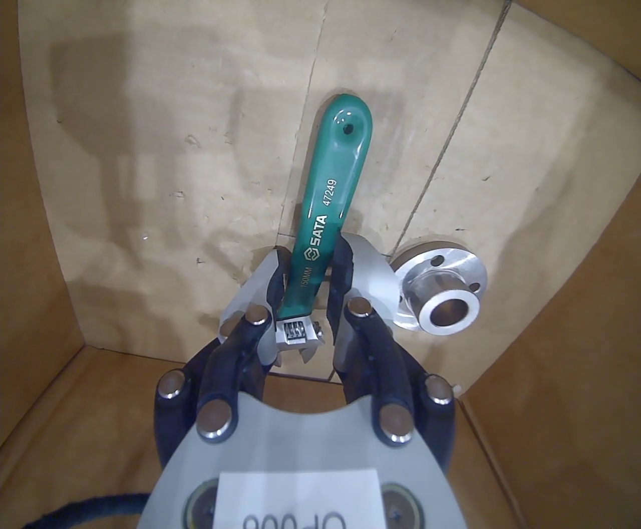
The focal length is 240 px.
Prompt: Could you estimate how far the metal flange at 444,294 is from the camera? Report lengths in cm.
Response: 11.2

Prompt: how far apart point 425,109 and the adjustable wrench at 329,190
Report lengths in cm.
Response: 5.0

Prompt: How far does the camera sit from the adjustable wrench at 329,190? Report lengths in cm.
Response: 10.1

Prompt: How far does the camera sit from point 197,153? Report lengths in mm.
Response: 98

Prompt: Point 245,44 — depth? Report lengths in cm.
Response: 8.1

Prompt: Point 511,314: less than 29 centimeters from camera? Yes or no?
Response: yes

